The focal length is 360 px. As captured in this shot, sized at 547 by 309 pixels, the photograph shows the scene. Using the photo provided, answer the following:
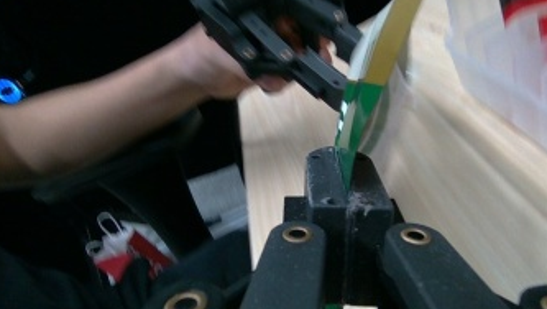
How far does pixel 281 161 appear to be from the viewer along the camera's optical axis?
35.2 centimetres

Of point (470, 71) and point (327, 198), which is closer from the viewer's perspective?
point (327, 198)

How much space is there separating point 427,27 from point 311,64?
0.29m

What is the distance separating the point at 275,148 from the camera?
0.38 m

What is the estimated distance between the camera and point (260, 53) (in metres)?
0.21

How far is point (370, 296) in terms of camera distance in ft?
0.26

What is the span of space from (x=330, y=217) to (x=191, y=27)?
1076mm

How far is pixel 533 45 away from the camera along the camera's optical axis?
196 millimetres

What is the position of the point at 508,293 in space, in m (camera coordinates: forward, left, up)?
(0.166, -0.115, -0.068)

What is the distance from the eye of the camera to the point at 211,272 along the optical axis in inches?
13.48

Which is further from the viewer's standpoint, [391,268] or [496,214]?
[496,214]

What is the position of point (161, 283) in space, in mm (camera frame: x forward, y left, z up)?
(364, 110, -128)

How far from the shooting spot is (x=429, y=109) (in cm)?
30.0

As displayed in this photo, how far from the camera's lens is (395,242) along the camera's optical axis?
6.7cm

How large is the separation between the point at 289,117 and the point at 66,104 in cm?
23.7

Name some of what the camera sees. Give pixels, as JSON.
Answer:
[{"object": "thin film", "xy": [360, 109]}]

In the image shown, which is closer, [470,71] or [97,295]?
[470,71]

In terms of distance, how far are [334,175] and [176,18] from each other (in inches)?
41.94
